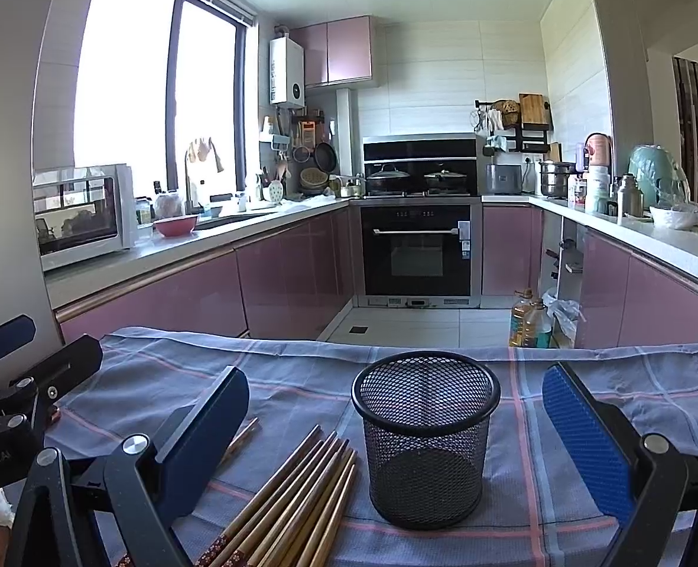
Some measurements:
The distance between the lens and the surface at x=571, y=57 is 165 centimeters.
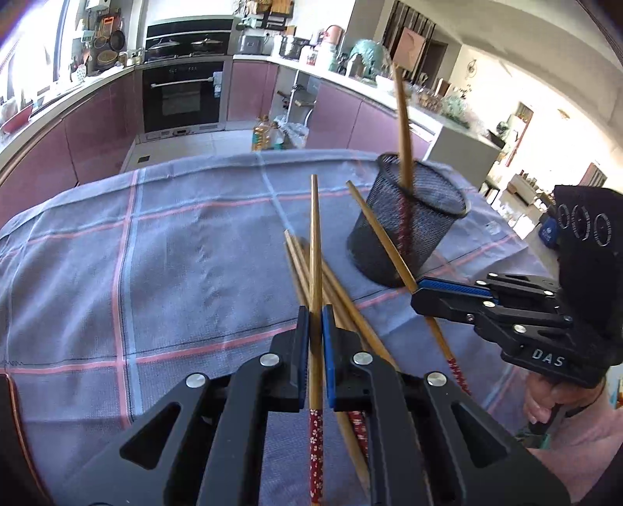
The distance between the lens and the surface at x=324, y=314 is 11 centimeters.
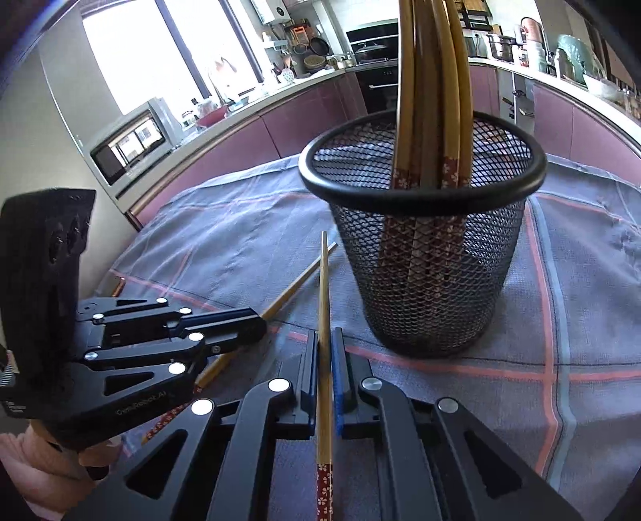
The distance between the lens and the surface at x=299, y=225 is 22 centimeters.
